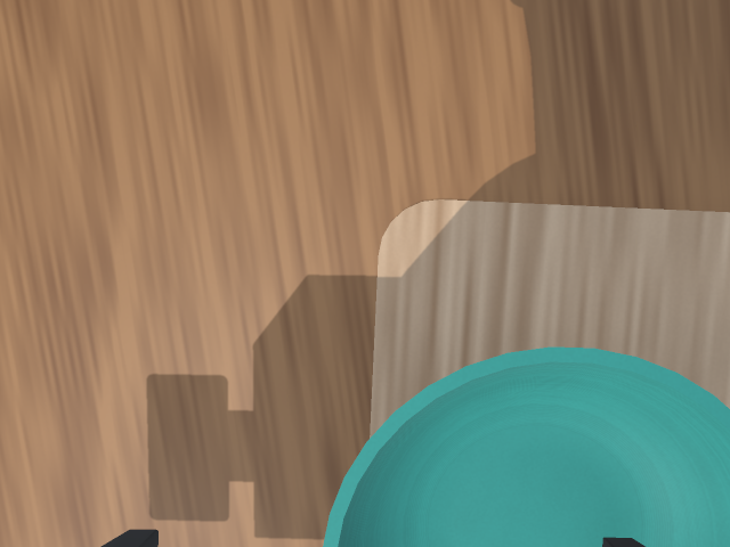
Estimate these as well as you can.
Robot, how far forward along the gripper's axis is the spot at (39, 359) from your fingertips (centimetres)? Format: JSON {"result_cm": 1.2}
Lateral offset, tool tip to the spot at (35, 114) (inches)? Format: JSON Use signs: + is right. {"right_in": -3.2}
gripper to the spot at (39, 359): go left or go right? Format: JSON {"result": "left"}
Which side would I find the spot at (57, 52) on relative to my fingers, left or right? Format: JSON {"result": "left"}
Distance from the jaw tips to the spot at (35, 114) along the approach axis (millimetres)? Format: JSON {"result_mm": 13}
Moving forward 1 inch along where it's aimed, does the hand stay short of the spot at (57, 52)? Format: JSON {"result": false}
